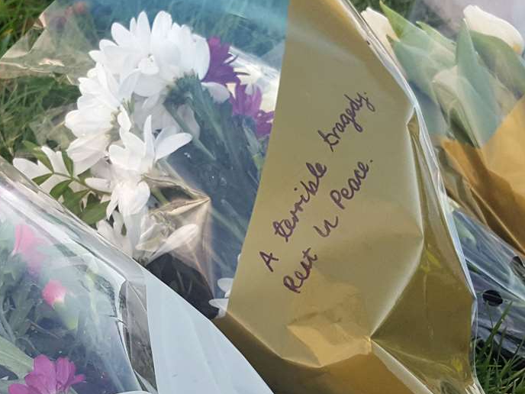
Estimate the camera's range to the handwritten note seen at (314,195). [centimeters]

71.1

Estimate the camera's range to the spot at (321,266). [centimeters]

70.2

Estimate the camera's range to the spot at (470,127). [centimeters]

84.5

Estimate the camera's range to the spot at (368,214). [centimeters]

69.9

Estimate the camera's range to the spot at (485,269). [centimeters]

83.0

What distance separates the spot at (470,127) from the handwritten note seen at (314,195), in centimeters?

18.6

